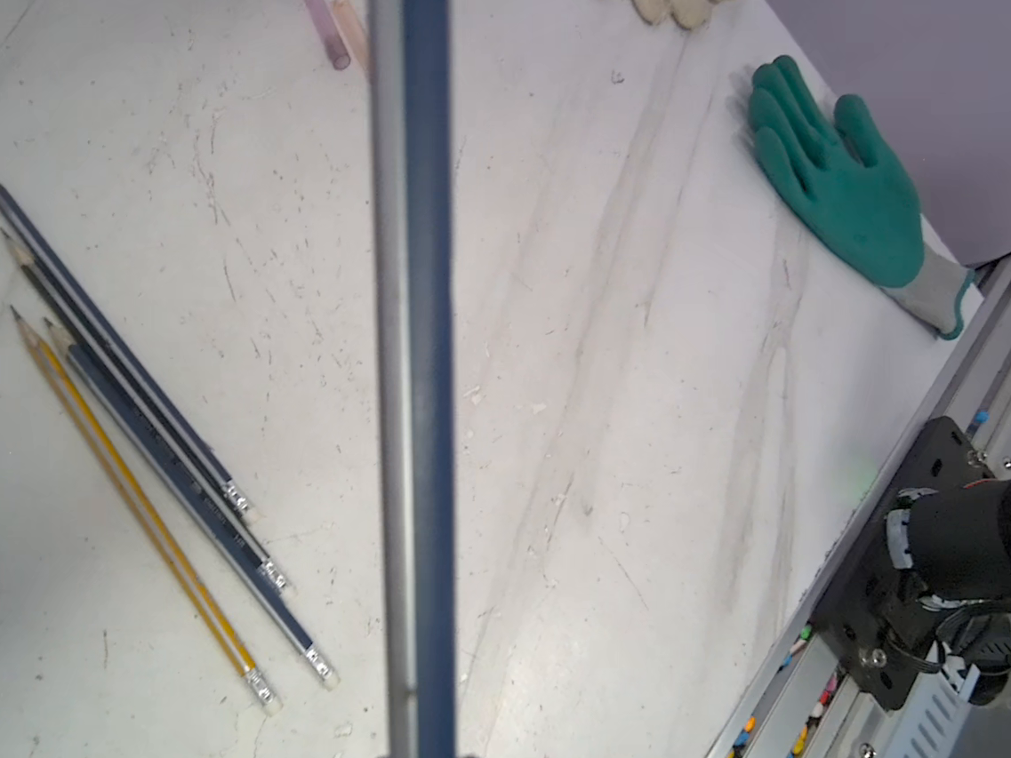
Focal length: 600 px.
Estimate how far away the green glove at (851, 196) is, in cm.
42.8
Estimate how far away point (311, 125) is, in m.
0.314
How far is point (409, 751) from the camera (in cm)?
6.0
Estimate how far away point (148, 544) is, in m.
0.244
